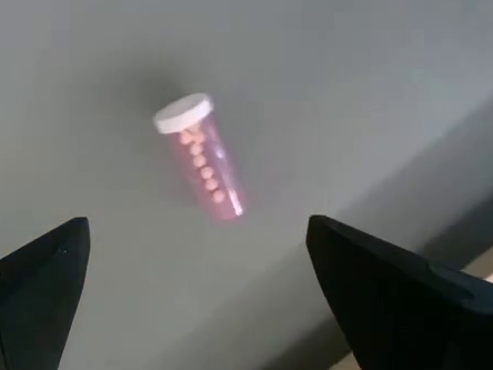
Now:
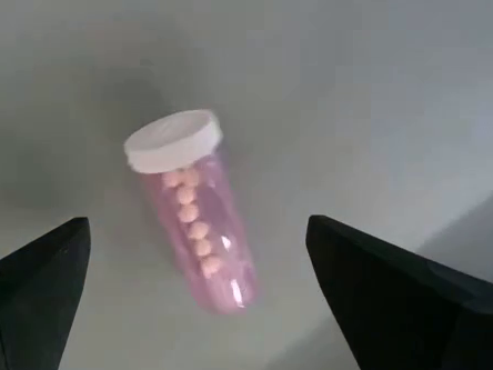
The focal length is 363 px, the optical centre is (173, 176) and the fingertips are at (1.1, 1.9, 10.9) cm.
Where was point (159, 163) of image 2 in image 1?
[173, 127]
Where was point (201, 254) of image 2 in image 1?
[209, 188]
